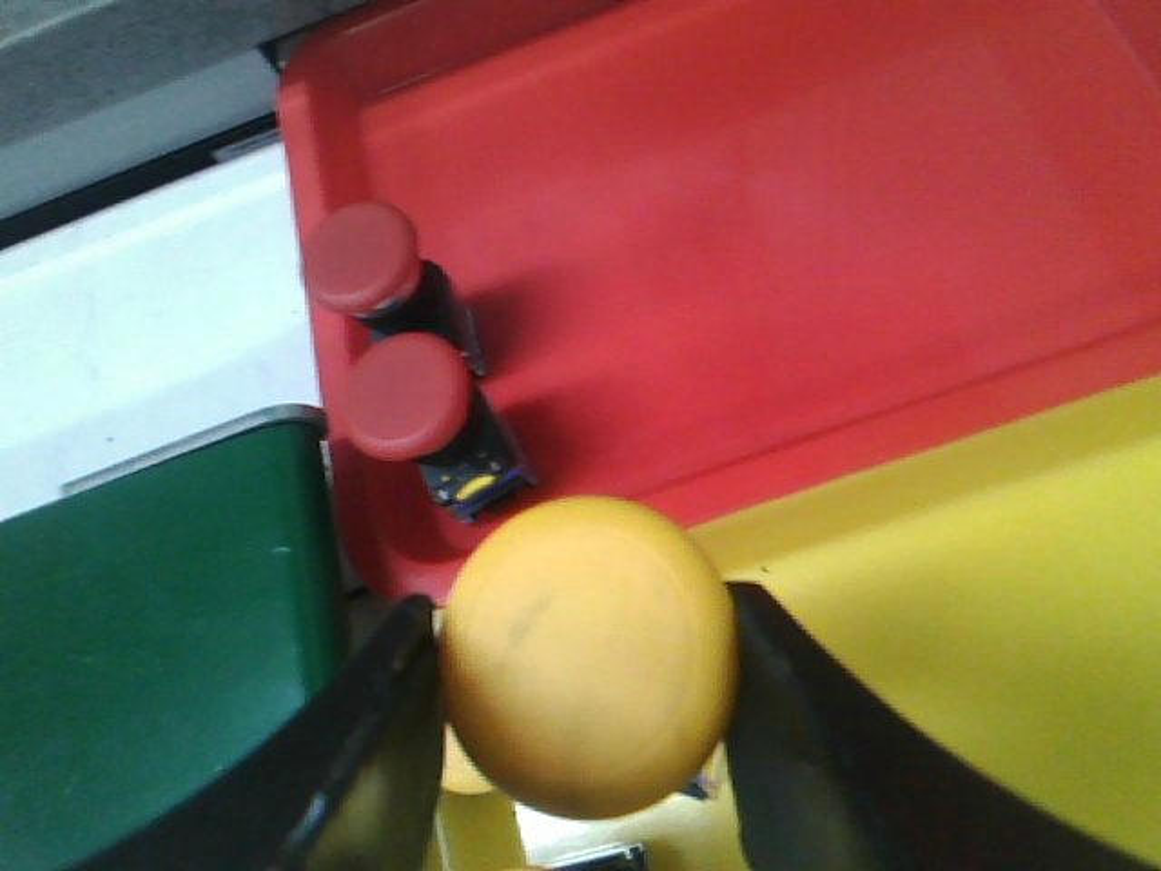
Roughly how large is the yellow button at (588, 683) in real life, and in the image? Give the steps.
True span ≈ 3.5 cm
Edge pixels: (588, 498), (588, 817)
Span in the image = 817 − 498 = 319 px
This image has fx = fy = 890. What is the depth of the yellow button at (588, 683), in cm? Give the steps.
Distance from the camera = focal length × true span / span in the image = 890 × 3.5 / 319 = 9.8 cm
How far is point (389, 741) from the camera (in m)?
0.083
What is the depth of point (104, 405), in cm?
37.4
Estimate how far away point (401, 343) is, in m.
0.254
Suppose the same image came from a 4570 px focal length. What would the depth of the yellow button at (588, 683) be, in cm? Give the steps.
Distance from the camera = focal length × true span / span in the image = 4570 × 3.5 / 319 = 50.1 cm
